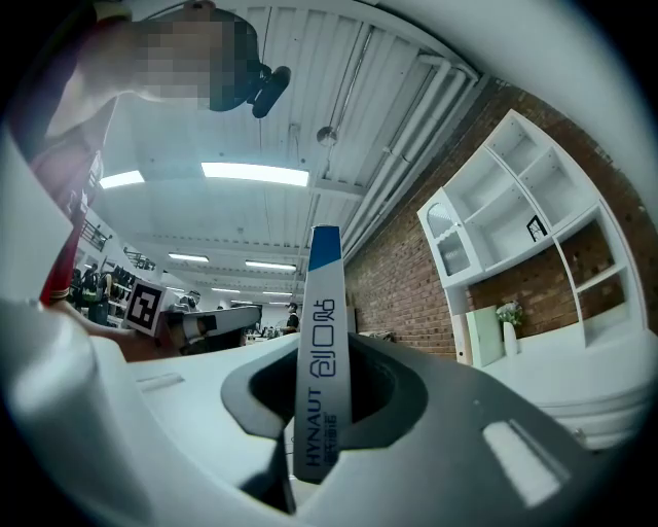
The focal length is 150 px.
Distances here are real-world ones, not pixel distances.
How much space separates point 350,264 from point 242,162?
2729mm

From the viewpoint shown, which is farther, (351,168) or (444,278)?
(351,168)

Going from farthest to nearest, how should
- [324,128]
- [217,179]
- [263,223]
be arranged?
[263,223]
[217,179]
[324,128]

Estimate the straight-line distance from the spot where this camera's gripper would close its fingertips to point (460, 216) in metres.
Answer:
1.127

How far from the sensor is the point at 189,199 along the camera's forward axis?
2.002 meters

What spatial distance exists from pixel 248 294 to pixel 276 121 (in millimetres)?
4506

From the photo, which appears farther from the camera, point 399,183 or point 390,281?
point 390,281

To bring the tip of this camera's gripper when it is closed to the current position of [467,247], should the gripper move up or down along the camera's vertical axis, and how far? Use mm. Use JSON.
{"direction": "up", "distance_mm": 120}

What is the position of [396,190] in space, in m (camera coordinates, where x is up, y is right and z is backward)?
(0.815, 0.804, -1.696)

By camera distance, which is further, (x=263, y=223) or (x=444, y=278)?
(x=263, y=223)

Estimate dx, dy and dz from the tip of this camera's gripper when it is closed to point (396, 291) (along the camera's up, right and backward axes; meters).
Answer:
(-0.356, 0.844, -1.724)

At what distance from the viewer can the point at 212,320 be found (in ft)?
0.560

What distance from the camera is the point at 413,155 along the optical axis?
125.6cm

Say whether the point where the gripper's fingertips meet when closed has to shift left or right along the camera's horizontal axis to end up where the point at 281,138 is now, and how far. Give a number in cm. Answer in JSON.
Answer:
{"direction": "left", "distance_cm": 52.3}

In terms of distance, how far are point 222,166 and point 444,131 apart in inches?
88.78

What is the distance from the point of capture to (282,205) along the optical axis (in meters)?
2.383

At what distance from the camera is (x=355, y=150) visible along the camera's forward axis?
5.304 feet

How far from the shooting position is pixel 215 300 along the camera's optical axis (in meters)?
4.416

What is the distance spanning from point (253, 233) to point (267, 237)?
311 mm

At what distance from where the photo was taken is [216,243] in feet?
10.293

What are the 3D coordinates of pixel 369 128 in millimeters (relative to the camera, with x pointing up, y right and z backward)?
(1411, 436, -1362)

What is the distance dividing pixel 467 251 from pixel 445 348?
2.927 ft

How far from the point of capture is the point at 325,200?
2335 mm

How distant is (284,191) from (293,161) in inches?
21.19

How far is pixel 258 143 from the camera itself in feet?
4.744

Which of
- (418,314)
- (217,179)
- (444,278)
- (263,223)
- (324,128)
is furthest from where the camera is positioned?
(263,223)

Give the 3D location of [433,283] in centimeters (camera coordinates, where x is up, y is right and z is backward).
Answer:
(-23.3, 98.4, -130.3)
